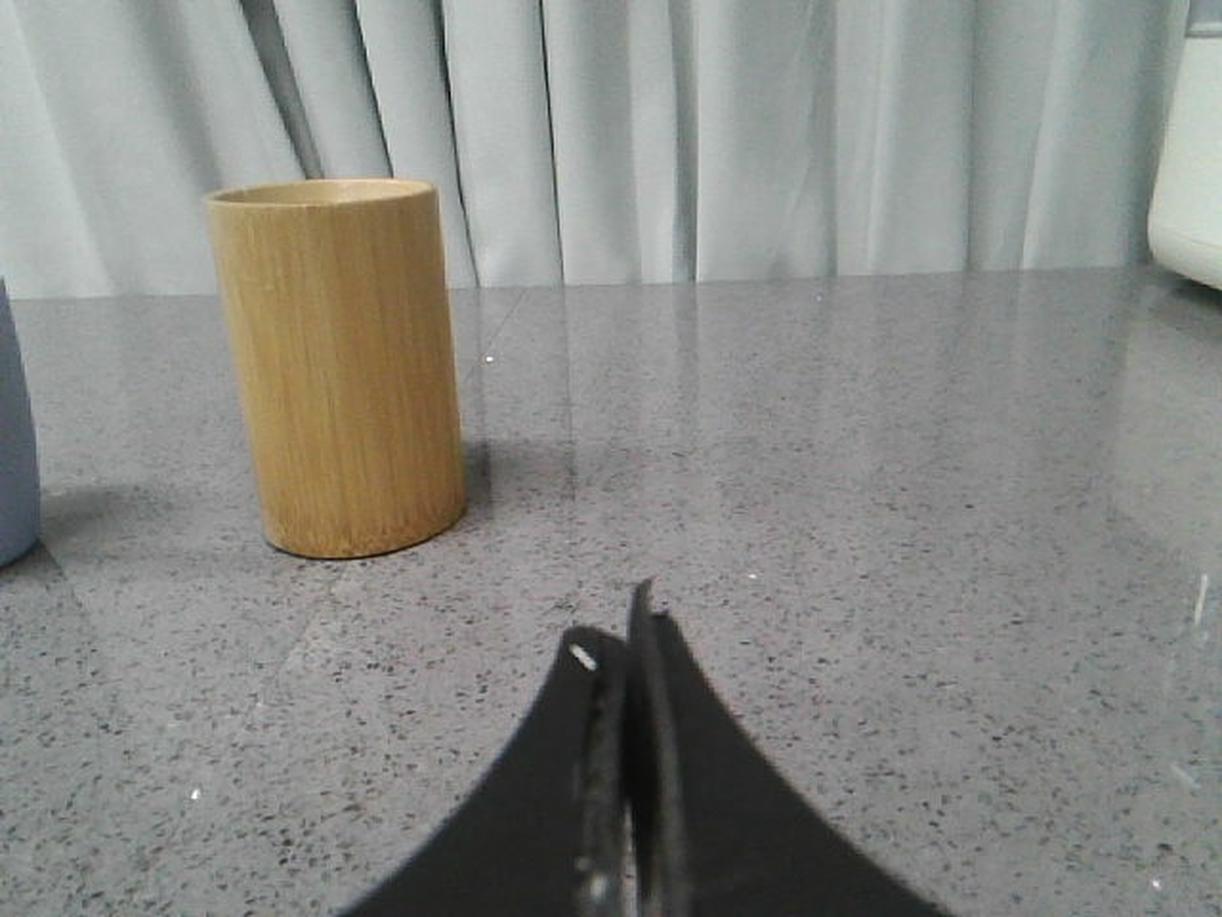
* **the cup at x=329, y=262 len:** 5.8 inches
* **grip width for the cup at x=329, y=262:** 3.0 inches
